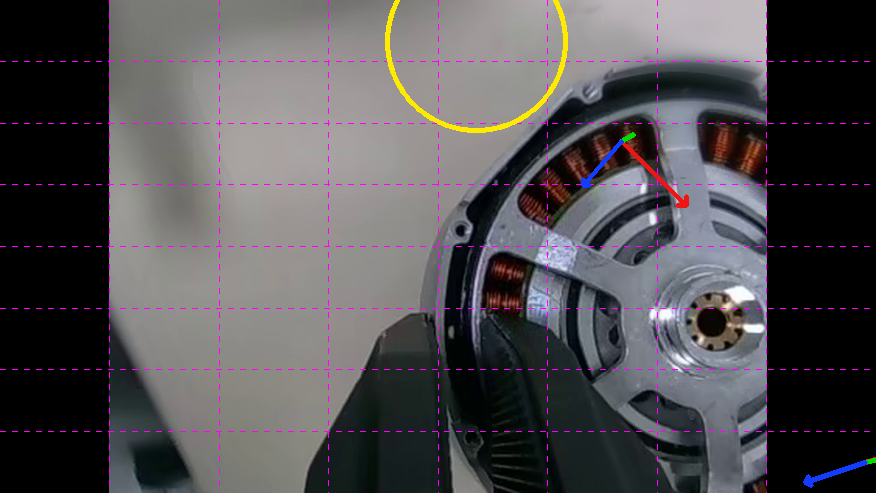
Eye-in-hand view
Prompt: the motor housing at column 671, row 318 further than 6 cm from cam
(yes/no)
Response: Yes.

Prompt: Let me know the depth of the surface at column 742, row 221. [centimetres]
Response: 11 cm.

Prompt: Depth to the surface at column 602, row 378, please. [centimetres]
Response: 10 cm.

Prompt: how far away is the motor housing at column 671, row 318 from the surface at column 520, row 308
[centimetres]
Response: 2 cm.

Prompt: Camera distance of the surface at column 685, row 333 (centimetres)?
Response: 10 cm.

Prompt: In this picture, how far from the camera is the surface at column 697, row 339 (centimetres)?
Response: 10 cm.

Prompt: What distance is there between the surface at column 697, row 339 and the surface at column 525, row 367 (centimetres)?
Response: 4 cm.

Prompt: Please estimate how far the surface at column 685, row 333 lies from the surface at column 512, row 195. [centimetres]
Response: 3 cm.

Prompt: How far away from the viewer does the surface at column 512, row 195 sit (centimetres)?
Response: 10 cm.

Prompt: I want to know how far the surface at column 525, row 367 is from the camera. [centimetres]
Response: 8 cm.

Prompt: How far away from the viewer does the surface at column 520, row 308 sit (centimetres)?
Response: 10 cm.

